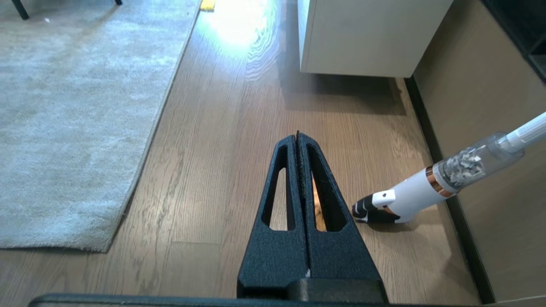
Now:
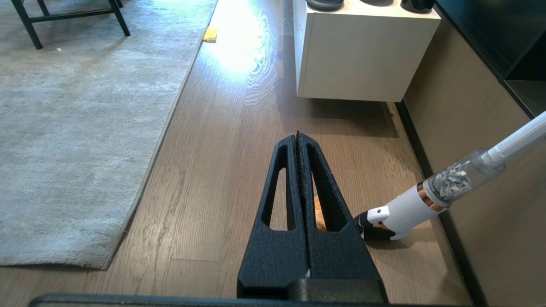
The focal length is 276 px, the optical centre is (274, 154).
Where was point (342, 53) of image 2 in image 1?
[350, 24]
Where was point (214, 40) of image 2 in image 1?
[212, 9]
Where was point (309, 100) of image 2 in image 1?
[312, 75]
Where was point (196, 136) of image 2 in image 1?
[195, 114]
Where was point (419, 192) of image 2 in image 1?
[428, 176]
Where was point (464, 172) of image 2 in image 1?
[478, 157]
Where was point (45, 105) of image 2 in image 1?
[36, 81]
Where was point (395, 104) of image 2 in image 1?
[404, 79]
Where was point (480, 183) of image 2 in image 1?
[495, 170]
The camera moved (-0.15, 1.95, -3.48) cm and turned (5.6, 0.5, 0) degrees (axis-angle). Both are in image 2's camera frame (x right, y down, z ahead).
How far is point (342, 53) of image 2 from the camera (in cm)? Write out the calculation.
In image 1: (350, 24)
Lens distortion: small
With the camera's turn undone = (350, 24) rotated by (-5.6, -0.5, 0) degrees = (344, 56)
Shift in y = 56 - 53 = 3 px, too small to triangulate
Estimated depth: about 84.3 cm
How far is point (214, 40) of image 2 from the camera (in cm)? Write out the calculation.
In image 1: (212, 9)
Lens distortion: small
With the camera's turn undone = (212, 9) rotated by (-5.6, -0.5, 0) degrees = (212, 42)
Shift in x = 212 - 214 = -2 px, too small to triangulate
Estimated depth: about 140.7 cm
